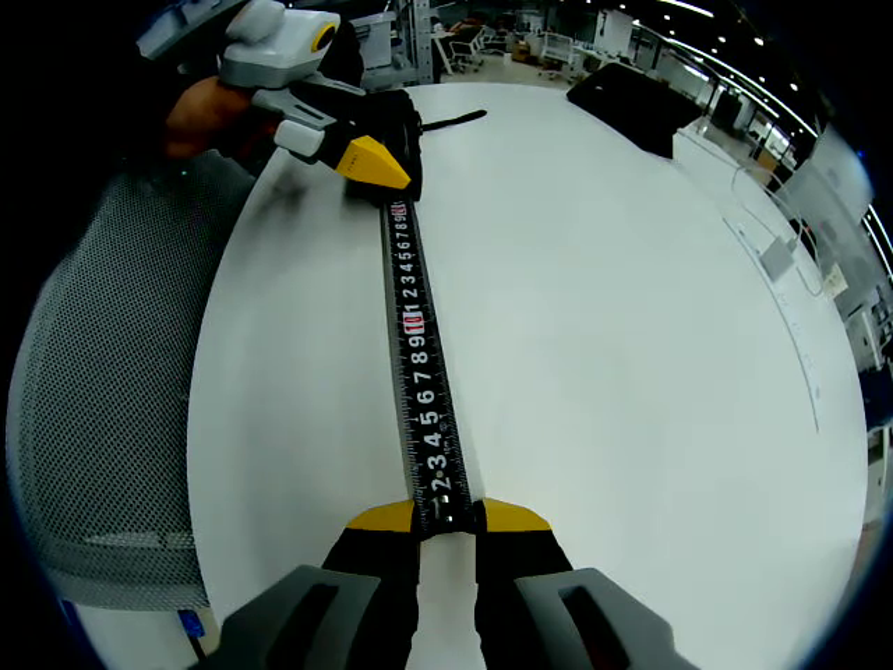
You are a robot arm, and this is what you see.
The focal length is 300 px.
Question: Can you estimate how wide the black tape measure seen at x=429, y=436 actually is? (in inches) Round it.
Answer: 1 in

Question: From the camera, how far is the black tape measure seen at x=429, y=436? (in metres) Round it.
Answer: 0.12 m

